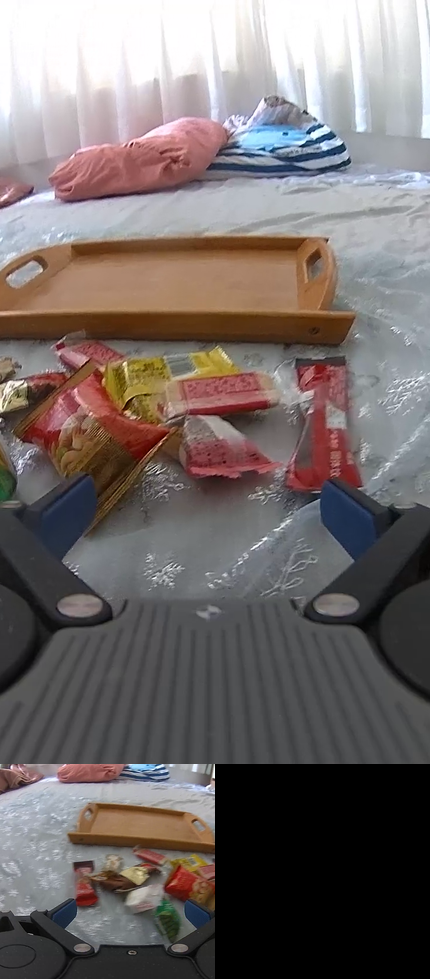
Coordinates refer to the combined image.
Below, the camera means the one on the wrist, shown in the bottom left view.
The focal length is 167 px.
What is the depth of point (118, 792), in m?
0.834
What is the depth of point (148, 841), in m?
0.359
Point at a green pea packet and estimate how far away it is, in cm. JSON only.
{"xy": [167, 921], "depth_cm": 18.2}
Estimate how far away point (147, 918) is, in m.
0.211
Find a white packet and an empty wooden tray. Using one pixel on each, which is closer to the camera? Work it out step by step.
White packet: pixel (144, 898), depth ≈ 21.0 cm
Empty wooden tray: pixel (79, 837), depth ≈ 34.6 cm
Comparison: 21.0 < 34.6
Closer to the camera: white packet
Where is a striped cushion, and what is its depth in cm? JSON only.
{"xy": [146, 772], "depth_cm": 129.1}
